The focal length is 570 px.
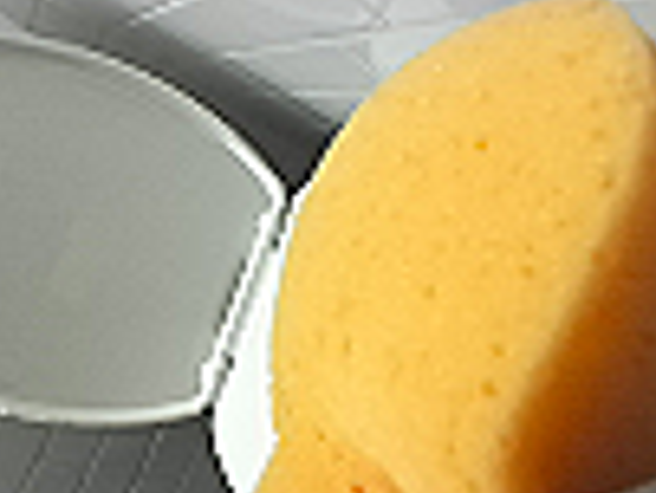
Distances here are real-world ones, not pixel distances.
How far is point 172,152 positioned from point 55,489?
23.19 inches

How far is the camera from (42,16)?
0.761m

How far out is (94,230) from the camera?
2.061ft

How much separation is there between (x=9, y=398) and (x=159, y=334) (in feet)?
0.495

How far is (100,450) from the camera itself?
35.95 inches

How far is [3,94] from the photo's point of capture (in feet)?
1.896

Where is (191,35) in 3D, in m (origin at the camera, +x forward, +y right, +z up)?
(0.649, -0.149, 0.233)

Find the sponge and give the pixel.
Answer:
(535, 269)

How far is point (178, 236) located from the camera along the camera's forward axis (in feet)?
2.134

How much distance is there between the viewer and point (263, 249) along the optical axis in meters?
0.654

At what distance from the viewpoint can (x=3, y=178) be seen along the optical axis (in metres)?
0.584

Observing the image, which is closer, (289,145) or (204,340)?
(204,340)

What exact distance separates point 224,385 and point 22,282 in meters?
0.233

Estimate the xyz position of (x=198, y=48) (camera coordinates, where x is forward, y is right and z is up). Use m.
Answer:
(0.686, -0.150, 0.231)

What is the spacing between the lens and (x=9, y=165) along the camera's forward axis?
23.09 inches

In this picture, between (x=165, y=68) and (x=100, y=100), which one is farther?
(x=165, y=68)

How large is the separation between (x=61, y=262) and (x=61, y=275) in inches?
0.54

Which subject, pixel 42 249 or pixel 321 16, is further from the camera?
pixel 42 249

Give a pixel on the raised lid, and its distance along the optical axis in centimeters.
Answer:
(16,223), 59.4 centimeters
